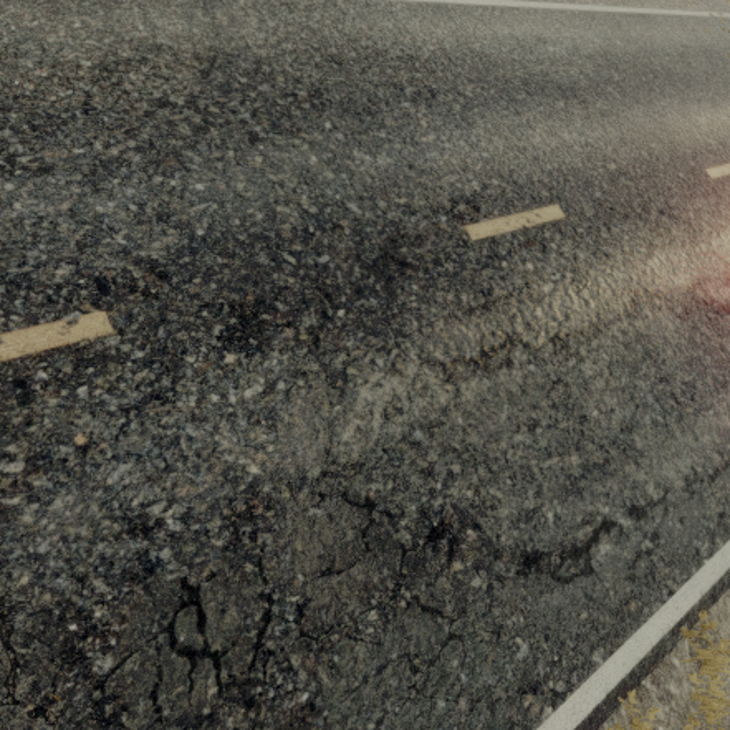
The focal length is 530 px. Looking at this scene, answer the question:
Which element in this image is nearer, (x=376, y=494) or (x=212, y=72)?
(x=376, y=494)

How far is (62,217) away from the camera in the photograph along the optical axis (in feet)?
11.4

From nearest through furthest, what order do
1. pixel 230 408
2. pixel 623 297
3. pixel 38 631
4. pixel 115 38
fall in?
pixel 38 631 → pixel 230 408 → pixel 115 38 → pixel 623 297

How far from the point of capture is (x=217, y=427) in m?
3.41

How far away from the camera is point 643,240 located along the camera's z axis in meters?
6.63

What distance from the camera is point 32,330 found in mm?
3100

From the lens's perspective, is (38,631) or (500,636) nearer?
(38,631)

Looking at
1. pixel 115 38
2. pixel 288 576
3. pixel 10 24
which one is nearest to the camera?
pixel 288 576

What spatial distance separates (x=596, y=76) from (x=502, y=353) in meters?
5.66

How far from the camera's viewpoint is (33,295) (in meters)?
3.19

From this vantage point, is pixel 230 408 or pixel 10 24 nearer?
pixel 230 408

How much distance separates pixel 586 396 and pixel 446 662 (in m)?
2.71

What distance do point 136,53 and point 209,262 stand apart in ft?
7.48

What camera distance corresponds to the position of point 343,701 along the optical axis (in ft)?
10.4

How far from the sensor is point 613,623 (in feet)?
14.2

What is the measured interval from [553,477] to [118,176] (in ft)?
13.8

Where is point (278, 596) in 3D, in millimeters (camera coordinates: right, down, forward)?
(-537, 1401, 3215)

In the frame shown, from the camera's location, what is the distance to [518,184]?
6028 millimetres

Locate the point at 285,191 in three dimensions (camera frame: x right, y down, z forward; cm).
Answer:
(-71, -151, 451)

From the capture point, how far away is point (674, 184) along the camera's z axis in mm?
7551

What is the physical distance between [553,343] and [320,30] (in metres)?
4.23

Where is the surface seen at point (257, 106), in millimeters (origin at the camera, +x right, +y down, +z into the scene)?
(-1024, -2428, 4813)

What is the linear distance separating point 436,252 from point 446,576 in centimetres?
278
